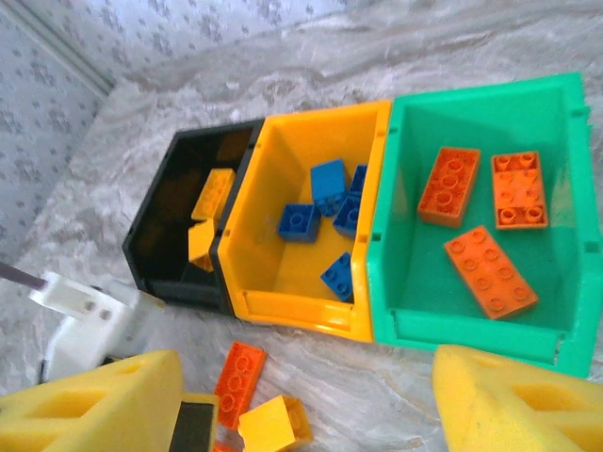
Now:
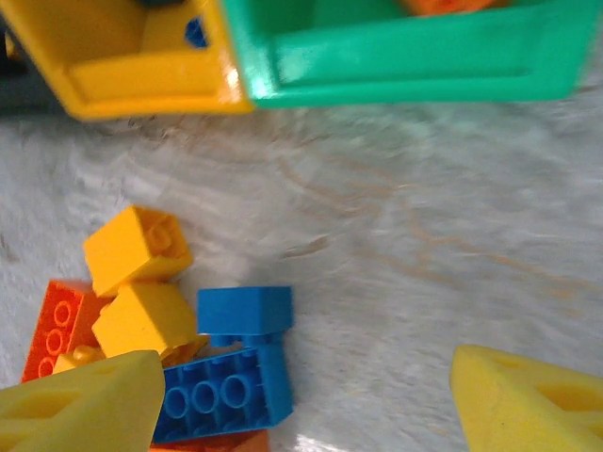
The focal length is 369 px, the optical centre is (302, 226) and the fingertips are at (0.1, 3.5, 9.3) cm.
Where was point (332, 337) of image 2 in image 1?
out of view
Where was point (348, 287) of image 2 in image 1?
out of view
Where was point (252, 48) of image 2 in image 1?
[383, 314]
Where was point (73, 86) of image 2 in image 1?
[246, 302]
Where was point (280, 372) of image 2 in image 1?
out of view
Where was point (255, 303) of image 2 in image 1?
out of view
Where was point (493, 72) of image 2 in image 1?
[537, 359]
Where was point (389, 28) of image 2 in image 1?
[472, 322]
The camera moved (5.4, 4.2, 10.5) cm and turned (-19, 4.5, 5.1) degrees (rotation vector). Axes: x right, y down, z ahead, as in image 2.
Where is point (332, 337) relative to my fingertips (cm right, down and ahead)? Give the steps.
In image 1: out of view, so can't triangulate
Depth by eye ~ 16.5 cm
Right of the camera = (x - centre x) * depth / focal length = (332 - 302) * 16.5 / 369 = 1.3 cm
Down from the camera = (y - centre y) * depth / focal length = (337 - 226) * 16.5 / 369 = 5.0 cm
From the fingertips = (right, down, depth) - fingertips = (1.3, 5.0, 16.5) - (0.1, 3.5, 9.3) = (1.2, 1.5, 7.2) cm
Between the fingers? no
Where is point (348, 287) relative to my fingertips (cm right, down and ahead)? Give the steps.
In image 1: out of view, so can't triangulate
Depth by eye ~ 16.5 cm
Right of the camera = (x - centre x) * depth / focal length = (348 - 302) * 16.5 / 369 = 2.1 cm
Down from the camera = (y - centre y) * depth / focal length = (287 - 226) * 16.5 / 369 = 2.7 cm
From the fingertips = (right, down, depth) - fingertips = (2.1, 2.7, 16.5) - (0.1, 3.5, 9.3) = (2.0, -0.8, 7.2) cm
Between the fingers? no
